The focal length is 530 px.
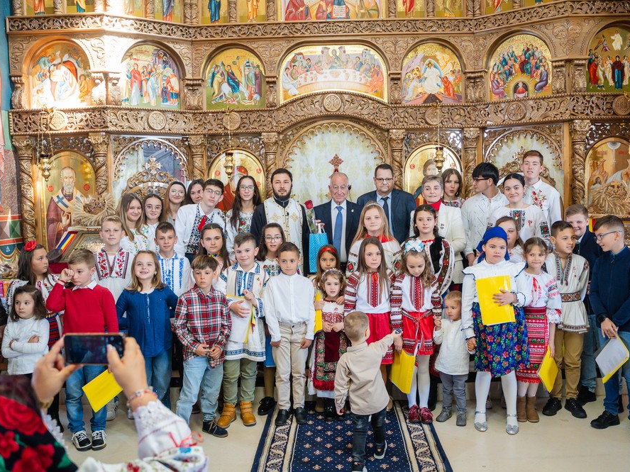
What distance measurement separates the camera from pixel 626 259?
477 centimetres

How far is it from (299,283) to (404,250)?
111cm

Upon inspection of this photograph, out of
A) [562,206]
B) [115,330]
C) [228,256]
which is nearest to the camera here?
[115,330]

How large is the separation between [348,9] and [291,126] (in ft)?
7.23

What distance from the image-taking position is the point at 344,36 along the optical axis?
9.01m

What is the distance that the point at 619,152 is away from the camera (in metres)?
8.21

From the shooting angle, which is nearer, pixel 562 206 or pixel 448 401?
pixel 448 401

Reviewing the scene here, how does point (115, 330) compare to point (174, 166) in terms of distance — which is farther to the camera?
point (174, 166)

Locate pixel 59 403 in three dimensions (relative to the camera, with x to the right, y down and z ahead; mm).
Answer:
(-2556, 1678, 5414)

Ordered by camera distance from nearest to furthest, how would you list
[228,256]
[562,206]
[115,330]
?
[115,330]
[228,256]
[562,206]

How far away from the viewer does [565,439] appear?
186 inches

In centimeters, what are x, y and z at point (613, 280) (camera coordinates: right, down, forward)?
(274, 41, 485)

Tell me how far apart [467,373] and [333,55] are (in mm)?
6101

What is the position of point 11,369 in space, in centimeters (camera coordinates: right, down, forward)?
(-272, 120, 487)

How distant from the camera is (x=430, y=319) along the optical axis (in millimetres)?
5114

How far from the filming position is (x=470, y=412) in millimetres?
5322

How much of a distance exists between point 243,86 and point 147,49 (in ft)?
5.46

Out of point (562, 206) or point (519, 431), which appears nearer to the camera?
point (519, 431)

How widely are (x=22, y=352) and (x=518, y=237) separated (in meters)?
4.88

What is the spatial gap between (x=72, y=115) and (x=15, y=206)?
1.69m

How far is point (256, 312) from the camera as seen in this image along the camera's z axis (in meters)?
5.21

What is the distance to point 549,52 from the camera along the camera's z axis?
8.33m

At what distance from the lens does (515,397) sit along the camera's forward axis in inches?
194
